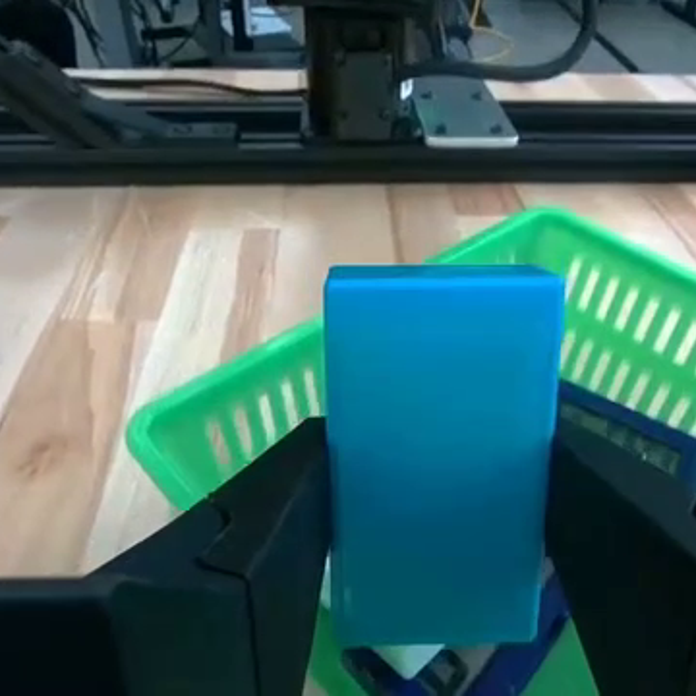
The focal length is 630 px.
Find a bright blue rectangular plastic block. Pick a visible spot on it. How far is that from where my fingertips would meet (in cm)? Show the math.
Where the fingertips would meet: pixel (451, 454), depth ~ 10.9 cm
Bright blue rectangular plastic block: pixel (443, 331), depth ~ 9.5 cm
Forward = object depth - fingertip depth = 9.5 - 10.9 = -1.4 cm
Right of the fingertips ~ -0.2 cm
Down from the fingertips ~ -2.1 cm
Distance = sqrt(forward**2 + right**2 + down**2) = sqrt((-1.4)**2 + (-0.2)**2 + (-2.1)**2) = 2.5 cm
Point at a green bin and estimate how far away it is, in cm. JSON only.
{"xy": [681, 347], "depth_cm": 19.0}
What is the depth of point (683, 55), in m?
3.239
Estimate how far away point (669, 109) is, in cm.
39.0
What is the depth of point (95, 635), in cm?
3.5
